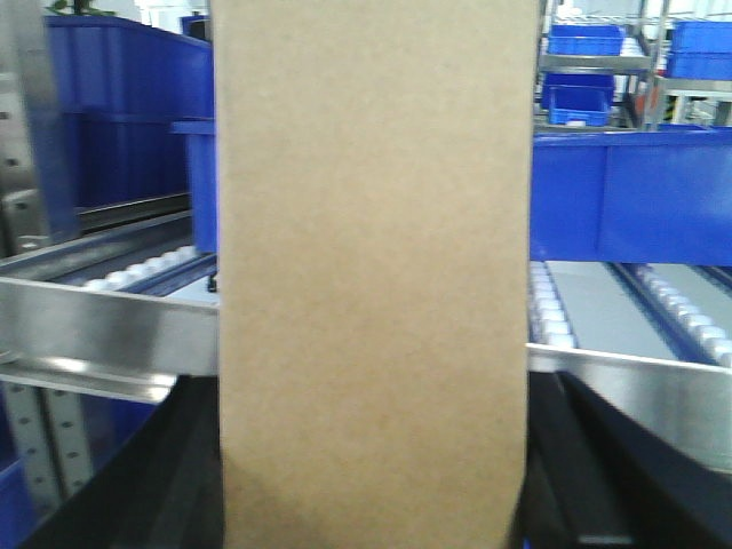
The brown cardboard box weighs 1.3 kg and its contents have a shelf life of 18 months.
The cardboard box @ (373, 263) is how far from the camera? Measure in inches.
3.4 in.
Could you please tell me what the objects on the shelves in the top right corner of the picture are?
Blue plastic bins
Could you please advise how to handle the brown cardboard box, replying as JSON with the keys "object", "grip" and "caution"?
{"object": "brown cardboard box", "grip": "hold it firmly but gently by two opposite sides", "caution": "avoid squeezing hard enough to dent it, and keep it dry"}
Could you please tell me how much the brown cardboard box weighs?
The brown cardboard box weighs 1.3 kg.
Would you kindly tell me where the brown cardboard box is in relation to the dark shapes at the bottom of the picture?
The brown cardboard box is between the two dark shapes, in the middle.
